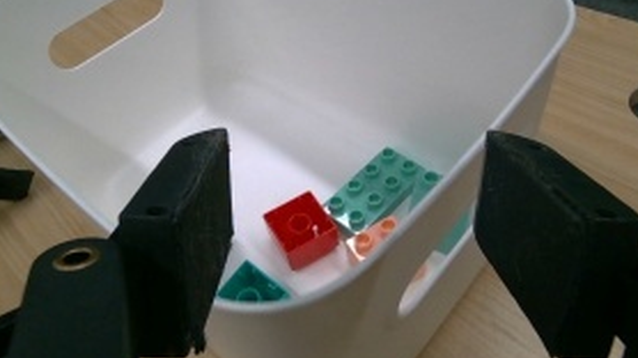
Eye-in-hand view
<question>Quick check: is the red brick located at (301,228) too wide for fingers that open to 2 centimetres? Return JSON.</question>
<answer>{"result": true}</answer>
<question>If the green brick located at (384,184) had to go to where the red brick located at (301,228) is, what would the move be in the camera's left/right, up/down and forward/back directions? Use centimetres. Positive means right and down and forward. Return JSON.</question>
<answer>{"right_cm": -4.9, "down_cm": 2.5, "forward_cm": -1.1}</answer>
